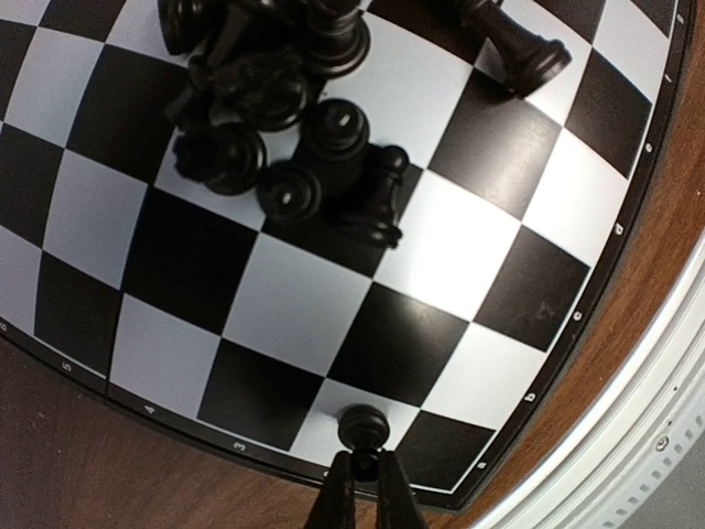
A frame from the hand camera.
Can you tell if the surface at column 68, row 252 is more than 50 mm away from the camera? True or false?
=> true
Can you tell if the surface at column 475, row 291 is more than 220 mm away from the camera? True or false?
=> false
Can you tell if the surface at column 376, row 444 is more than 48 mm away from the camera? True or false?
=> true
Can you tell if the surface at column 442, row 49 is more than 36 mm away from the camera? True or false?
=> true
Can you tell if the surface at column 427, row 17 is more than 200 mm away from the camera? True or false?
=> false
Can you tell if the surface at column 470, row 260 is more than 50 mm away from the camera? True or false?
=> true
